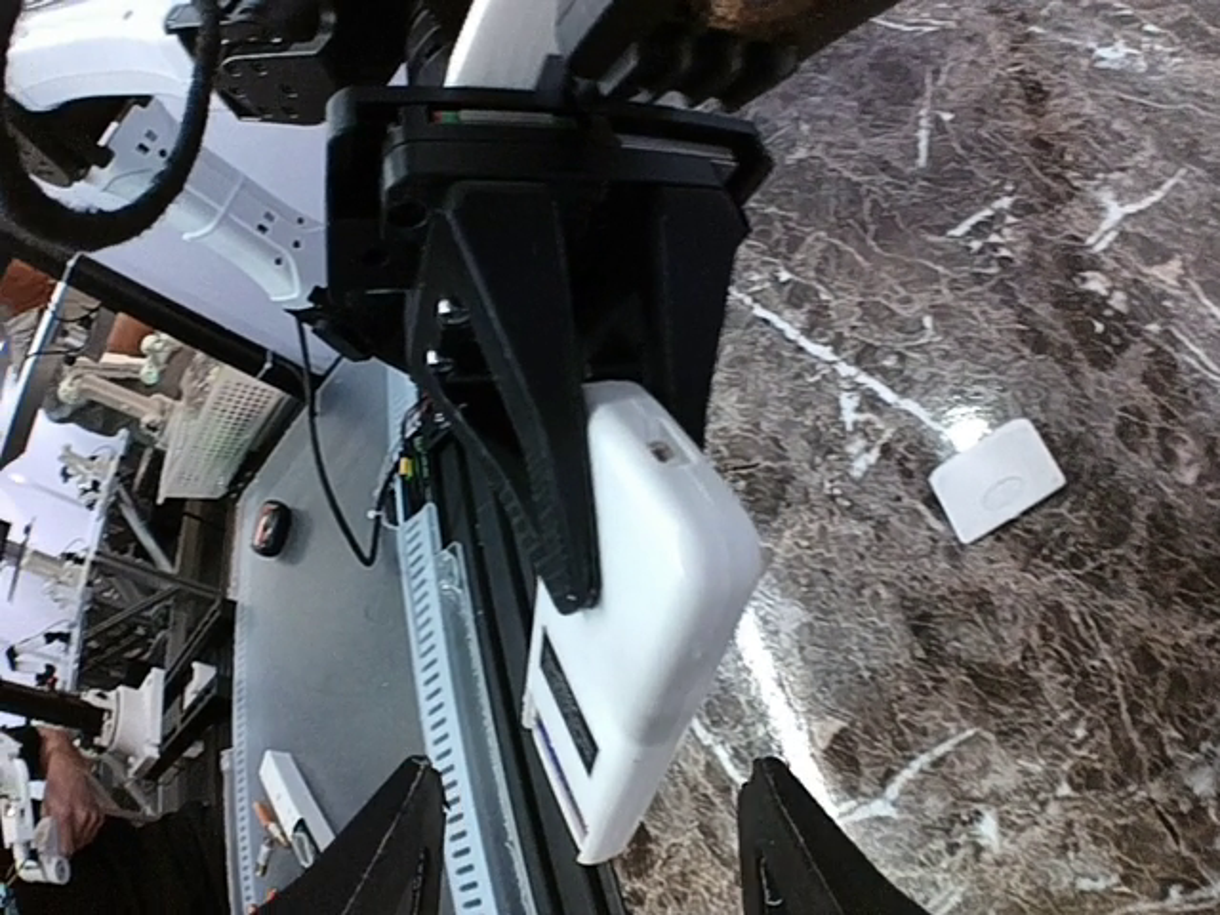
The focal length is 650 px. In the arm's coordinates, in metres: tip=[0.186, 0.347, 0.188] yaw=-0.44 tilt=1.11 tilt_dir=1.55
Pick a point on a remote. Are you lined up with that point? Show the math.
Remote: at (658, 572)
Spot straight below the gripper: (894, 770)
Error right in the picture ≈ 0.016 m (measured parallel to the ground, though from here the point appears left of the landing spot)
Error up in the picture ≈ 0.033 m
Picture right, in the arm's axes = (cos(yaw), sin(yaw)) = (cos(-0.44), sin(-0.44)) = (0.905, -0.426)
Picture up, in the arm's axes = (-sin(yaw), cos(yaw)) = (0.426, 0.905)
Move = error right · picture right + error up · picture up = 0.016 · (0.905, -0.426) + 0.033 · (0.426, 0.905) = (0.029, 0.023) m
New position = tip + move = (0.186, 0.347) + (0.029, 0.023) = (0.215, 0.370) m
Distance to move = √(0.029² + 0.023²) = 0.037 m
Lined up (within 0.02 m)? 0.037 ≥ 0.02, so no
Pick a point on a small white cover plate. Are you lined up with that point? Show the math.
Small white cover plate: at (996, 481)
Spot straight below the gripper: (894, 770)
Error right in the picture ≈ 0.062 m
Error up in the picture ≈ 0.101 m
Picture right, in the arm's axes = (cos(yaw), sin(yaw)) = (cos(-0.44), sin(-0.44)) = (0.905, -0.426)
Picture up, in the arm's axes = (-sin(yaw), cos(yaw)) = (0.426, 0.905)
Move = error right · picture right + error up · picture up = 0.062 · (0.905, -0.426) + 0.101 · (0.426, 0.905) = (0.099, 0.065) m
New position = tip + move = (0.186, 0.347) + (0.099, 0.065) = (0.285, 0.412) m
Distance to move = √(0.099² + 0.065²) = 0.118 m
Lined up (within 0.02 m)? 0.118 ≥ 0.02, so no
